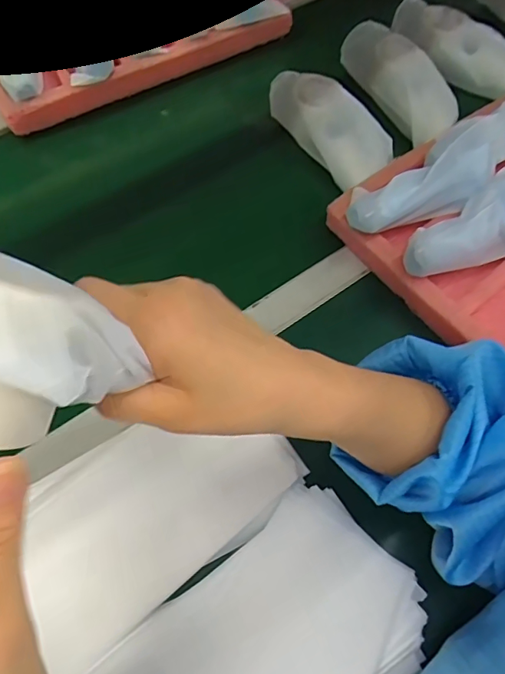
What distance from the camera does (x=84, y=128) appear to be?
0.652 meters

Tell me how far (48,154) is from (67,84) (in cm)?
9.2

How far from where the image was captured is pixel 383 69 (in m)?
0.614

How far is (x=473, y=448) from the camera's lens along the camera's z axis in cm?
29.5

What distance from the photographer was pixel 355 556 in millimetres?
369

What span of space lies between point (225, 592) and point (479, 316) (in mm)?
334

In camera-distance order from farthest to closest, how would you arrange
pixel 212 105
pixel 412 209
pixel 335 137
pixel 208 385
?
pixel 212 105 > pixel 335 137 > pixel 412 209 > pixel 208 385

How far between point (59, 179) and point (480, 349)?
0.586m

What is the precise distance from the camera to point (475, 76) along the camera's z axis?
66.2 cm

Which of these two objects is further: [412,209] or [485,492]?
[412,209]

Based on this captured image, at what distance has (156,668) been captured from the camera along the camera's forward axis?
1.110 ft

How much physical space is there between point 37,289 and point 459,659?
0.306 m

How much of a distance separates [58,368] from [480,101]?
2.265 ft

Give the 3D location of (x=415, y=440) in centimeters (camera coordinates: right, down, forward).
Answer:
(9.8, 6.2, 29.0)

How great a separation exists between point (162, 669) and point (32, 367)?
0.954 feet

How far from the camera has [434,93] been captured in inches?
23.52

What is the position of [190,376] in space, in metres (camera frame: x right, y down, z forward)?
(-0.028, 0.018, 0.216)

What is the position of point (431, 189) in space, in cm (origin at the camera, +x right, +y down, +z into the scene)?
(18.0, -14.8, 48.4)

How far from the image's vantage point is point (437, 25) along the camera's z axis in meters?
0.642

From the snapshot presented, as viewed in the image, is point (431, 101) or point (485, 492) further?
point (431, 101)

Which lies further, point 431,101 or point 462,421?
point 431,101

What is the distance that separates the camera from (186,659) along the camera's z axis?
345 mm

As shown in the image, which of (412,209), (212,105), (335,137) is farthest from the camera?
(212,105)
